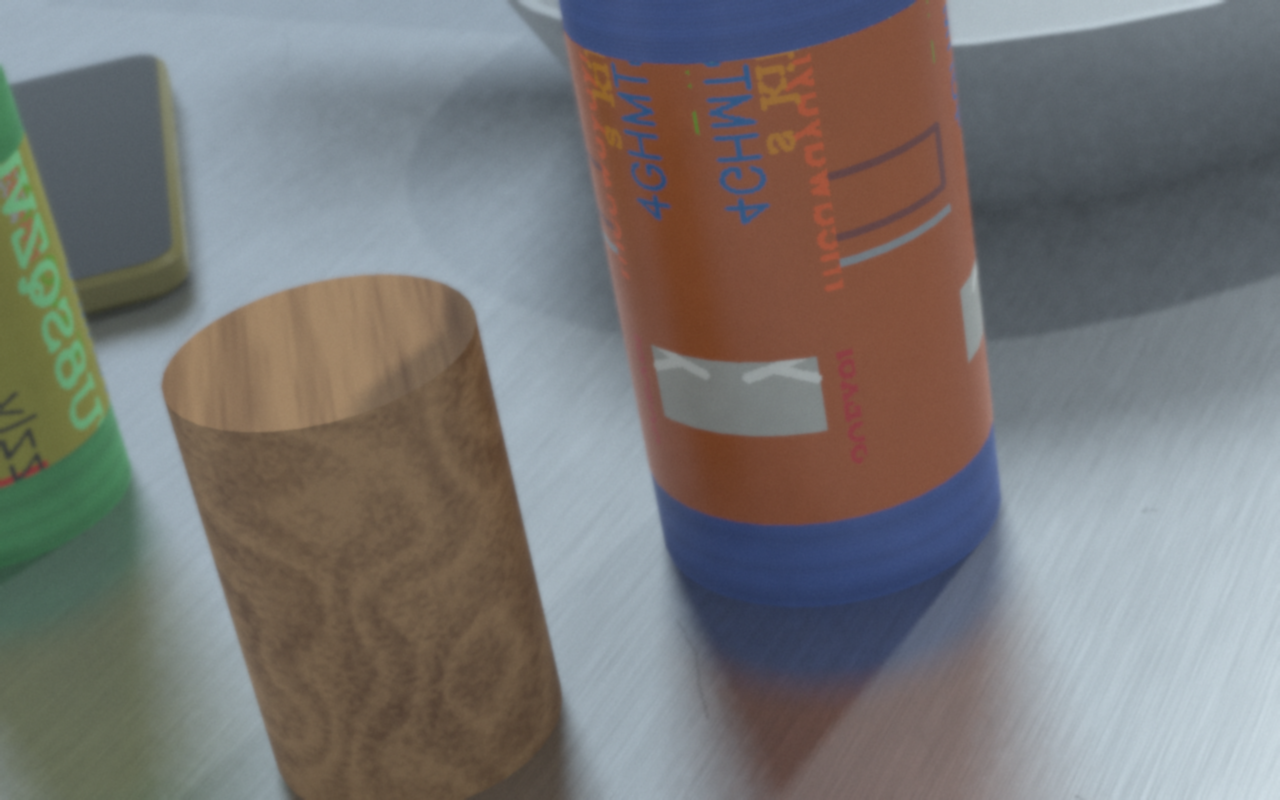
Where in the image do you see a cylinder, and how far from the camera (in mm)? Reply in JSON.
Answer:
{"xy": [368, 537], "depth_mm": 309}

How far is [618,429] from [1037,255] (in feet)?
0.299

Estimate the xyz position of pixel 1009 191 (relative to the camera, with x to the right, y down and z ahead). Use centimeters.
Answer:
(7.2, -4.1, 46.0)

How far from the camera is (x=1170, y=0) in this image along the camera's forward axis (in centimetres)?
53.6

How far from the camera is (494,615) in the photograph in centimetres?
32.5

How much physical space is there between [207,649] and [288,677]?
0.057 m

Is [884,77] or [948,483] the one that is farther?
[948,483]

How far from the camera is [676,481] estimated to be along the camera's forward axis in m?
0.360

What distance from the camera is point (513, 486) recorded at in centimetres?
33.0

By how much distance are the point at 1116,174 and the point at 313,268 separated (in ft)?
0.550

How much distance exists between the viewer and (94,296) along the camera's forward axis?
49.3 centimetres

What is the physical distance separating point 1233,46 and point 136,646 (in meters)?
0.224

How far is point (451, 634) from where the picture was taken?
1.050 ft

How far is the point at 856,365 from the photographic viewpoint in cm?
33.8

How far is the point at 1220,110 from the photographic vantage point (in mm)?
448

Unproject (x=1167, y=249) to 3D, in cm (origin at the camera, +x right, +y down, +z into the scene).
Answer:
(9.9, -2.8, 43.9)

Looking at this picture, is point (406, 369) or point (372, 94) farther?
point (372, 94)
